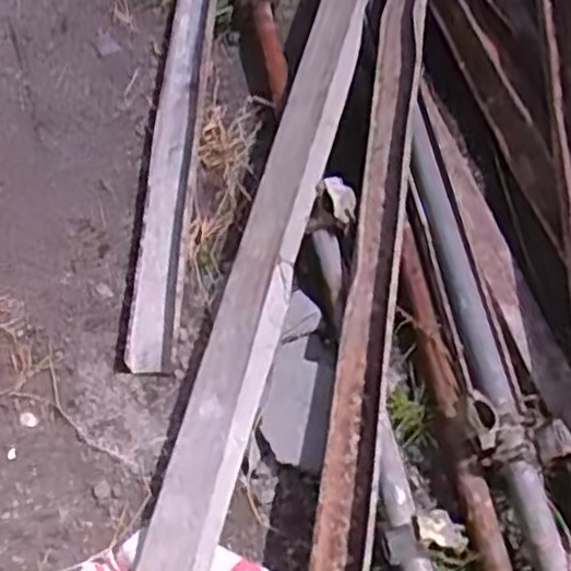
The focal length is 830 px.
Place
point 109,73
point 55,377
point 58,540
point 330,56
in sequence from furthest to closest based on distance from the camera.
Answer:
point 109,73, point 330,56, point 55,377, point 58,540

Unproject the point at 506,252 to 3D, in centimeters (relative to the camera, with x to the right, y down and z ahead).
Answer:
(39.5, -5.6, 155.5)

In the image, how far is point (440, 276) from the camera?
145.9cm

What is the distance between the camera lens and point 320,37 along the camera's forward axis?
5.115ft

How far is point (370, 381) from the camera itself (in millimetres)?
1327

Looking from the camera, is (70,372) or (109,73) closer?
(70,372)

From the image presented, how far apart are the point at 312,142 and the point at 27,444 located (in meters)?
0.718

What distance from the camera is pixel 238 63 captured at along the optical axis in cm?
175.0

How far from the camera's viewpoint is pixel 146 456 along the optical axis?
1.291 m

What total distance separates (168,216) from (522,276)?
0.649 m

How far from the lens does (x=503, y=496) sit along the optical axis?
1.260m

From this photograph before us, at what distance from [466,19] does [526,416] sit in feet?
2.833

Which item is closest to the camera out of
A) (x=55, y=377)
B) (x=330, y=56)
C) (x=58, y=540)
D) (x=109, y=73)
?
(x=58, y=540)

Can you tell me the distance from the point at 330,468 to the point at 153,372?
347 millimetres

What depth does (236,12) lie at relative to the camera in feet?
5.986

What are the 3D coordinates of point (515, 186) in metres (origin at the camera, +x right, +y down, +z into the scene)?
(0.434, -0.186, 1.650)

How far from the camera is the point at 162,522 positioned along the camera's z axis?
3.976ft

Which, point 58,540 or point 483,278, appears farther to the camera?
point 483,278

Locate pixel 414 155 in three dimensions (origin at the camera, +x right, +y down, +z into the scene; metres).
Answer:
(0.227, -0.230, 1.536)

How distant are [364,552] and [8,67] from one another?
3.885ft

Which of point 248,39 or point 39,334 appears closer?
point 39,334

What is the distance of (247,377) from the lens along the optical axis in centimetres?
127.1

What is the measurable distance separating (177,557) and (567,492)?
24.08 inches
